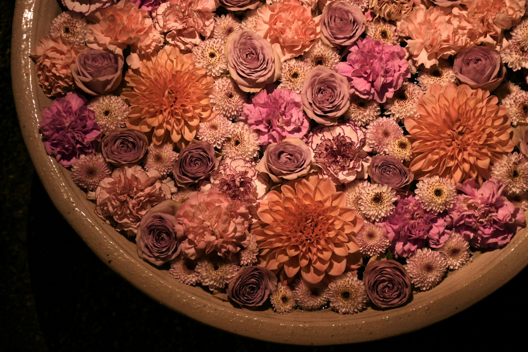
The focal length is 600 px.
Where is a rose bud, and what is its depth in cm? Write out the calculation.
Position in the image: (479, 68)
Opposite edges: (454, 59), (504, 76)
Apparent span = sqrt((504 - 454)^2 + (76 - 59)^2) = 53 px
Physical span ≈ 4.8 cm
Distance = focal length * physical span / apparent span = 600 * 4.8 / 53 = 54.3 cm
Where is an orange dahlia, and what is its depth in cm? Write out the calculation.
Position in the image: (307, 231)
Opposite edges: (261, 201), (359, 264)
Apparent span = sqrt((359 - 261)^2 + (264 - 201)^2) = 117 px
Physical span ≈ 10.4 cm
Distance = focal length * physical span / apparent span = 600 * 10.4 / 117 = 53.3 cm
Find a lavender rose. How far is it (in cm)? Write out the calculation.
Position in the image: (158, 234)
Opposite edges: (152, 263), (165, 200)
Apparent span = sqrt((165 - 152)^2 + (263 - 200)^2) = 64 px
Physical span ≈ 5.8 cm
Distance = focal length * physical span / apparent span = 600 * 5.8 / 64 = 54.4 cm
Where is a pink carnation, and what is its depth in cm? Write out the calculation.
Position in the image: (211, 225)
Opposite edges: (176, 226), (248, 224)
Apparent span = sqrt((248 - 176)^2 + (226 - 224)^2) = 72 px
Physical span ≈ 6.4 cm
Distance = focal length * physical span / apparent span = 600 * 6.4 / 72 = 53.3 cm
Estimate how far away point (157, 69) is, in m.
0.553
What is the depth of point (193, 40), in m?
0.572
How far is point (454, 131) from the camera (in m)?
0.540
